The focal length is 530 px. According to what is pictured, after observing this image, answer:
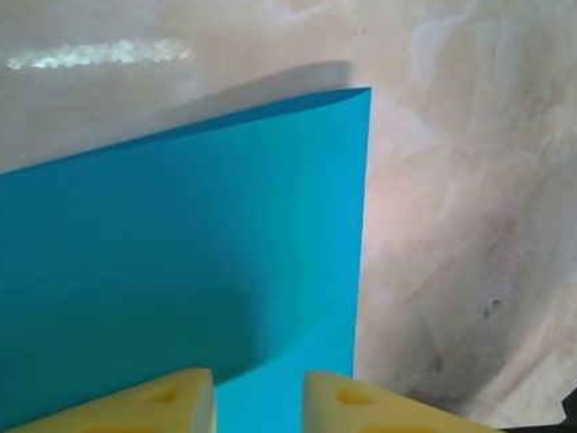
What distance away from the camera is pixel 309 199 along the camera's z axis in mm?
94

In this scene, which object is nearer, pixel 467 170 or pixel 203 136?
pixel 203 136

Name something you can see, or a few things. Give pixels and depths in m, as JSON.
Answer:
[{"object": "paper", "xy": [101, 264], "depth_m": 0.068}]

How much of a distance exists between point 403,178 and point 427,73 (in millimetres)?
23

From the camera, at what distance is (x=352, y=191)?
0.10m

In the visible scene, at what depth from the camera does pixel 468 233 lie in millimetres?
152

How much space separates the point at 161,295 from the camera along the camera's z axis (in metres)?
0.08

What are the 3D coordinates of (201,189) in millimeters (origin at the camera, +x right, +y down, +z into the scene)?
(-13, -4, 76)

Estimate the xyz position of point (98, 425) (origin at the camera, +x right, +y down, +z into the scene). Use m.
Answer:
(-0.026, 0.028, 0.070)

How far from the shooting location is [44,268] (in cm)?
6.3

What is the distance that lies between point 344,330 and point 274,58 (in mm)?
63

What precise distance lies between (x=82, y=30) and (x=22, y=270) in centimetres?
2.9

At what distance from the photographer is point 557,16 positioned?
5.98 inches

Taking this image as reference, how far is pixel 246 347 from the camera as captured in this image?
0.09 meters

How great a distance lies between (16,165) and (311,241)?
0.06 m

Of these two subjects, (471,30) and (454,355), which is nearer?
(471,30)

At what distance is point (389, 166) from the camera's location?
11.4 cm

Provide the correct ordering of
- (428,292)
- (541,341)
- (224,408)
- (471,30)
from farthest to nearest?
(541,341)
(428,292)
(471,30)
(224,408)
